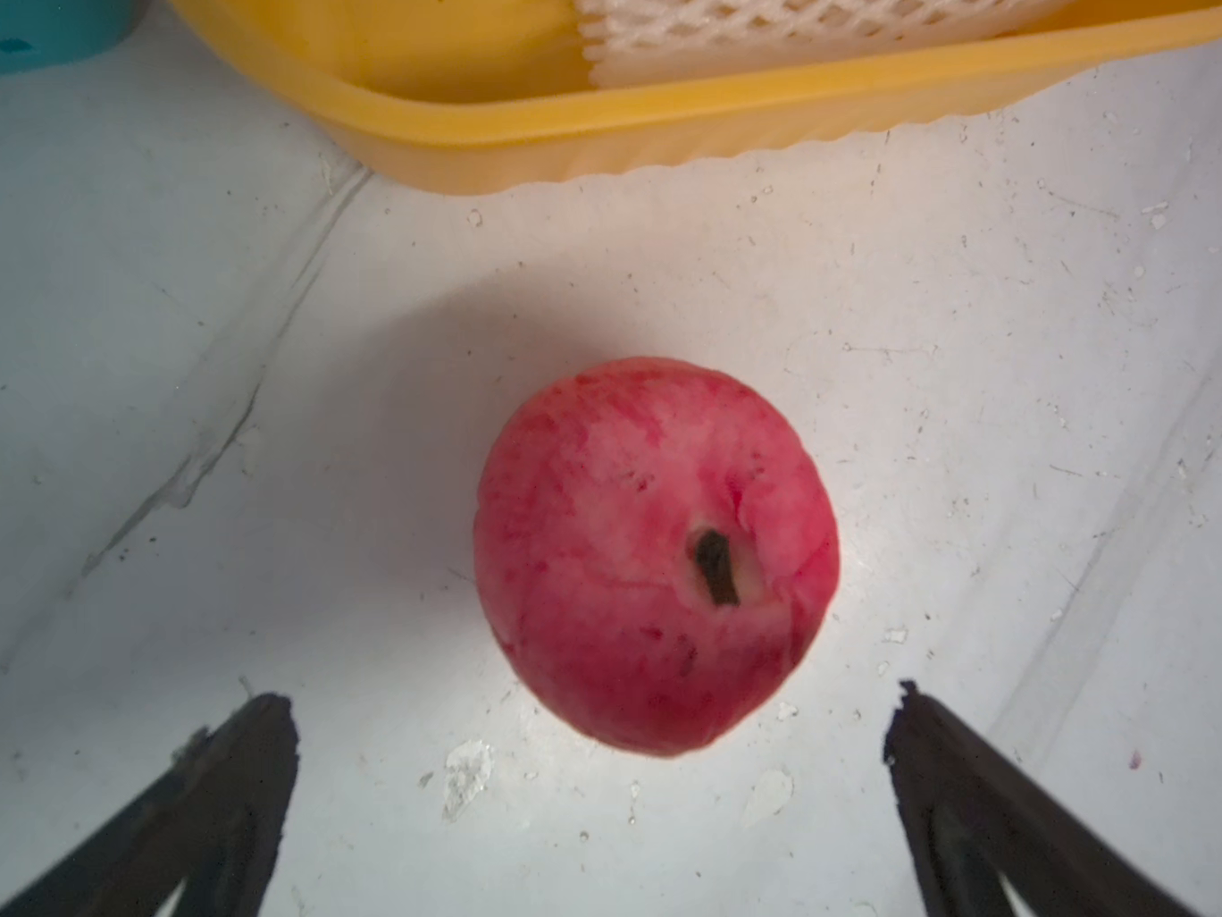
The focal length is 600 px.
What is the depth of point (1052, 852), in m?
0.067
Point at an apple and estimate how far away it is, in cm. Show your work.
Position in the image: (655, 525)
Edges: (508, 659), (795, 432)
Span in pixels = sqrt((795 - 508)^2 + (659 - 432)^2) = 366 px
True span ≈ 6.4 cm
Distance = focal length * true span / span in pixels = 600 * 6.4 / 366 = 10.5 cm
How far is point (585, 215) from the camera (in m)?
0.163
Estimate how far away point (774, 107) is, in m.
0.106
